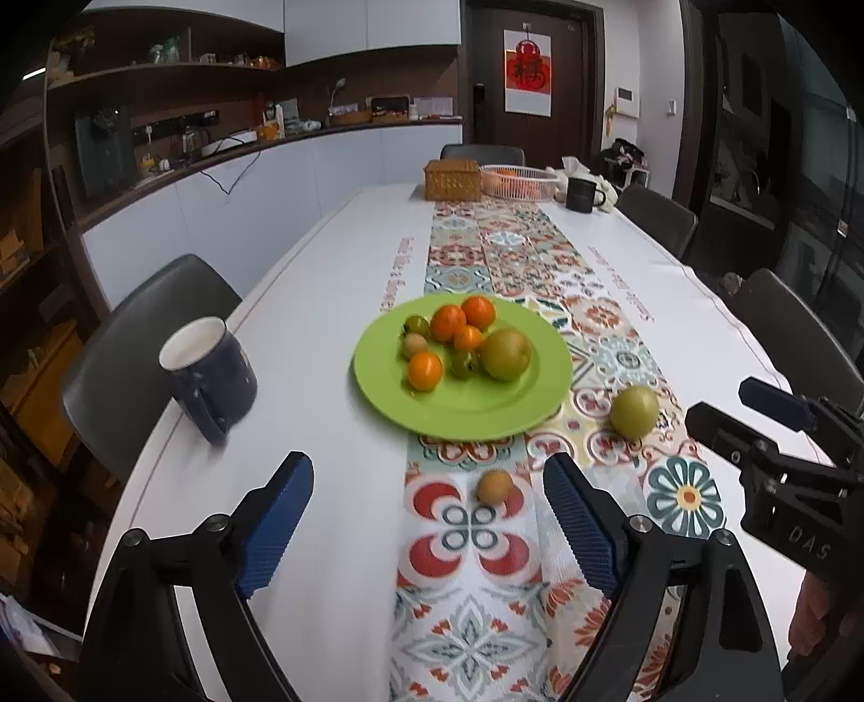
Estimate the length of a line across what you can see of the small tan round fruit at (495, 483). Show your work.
Physical span ≈ 2.8 cm
Opposite edges: (483, 503), (505, 470)
Span in pixels = sqrt((505 - 483)^2 + (503 - 470)^2) = 40 px
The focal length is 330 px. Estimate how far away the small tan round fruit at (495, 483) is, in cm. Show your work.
Distance from the camera = focal length * physical span / span in pixels = 330 * 2.8 / 40 = 23.1 cm
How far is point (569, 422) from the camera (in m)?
0.286
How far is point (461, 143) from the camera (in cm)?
160.0
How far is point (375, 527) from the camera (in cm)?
22.2
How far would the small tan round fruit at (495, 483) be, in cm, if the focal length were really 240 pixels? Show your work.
Distance from the camera = focal length * physical span / span in pixels = 240 * 2.8 / 40 = 16.8 cm
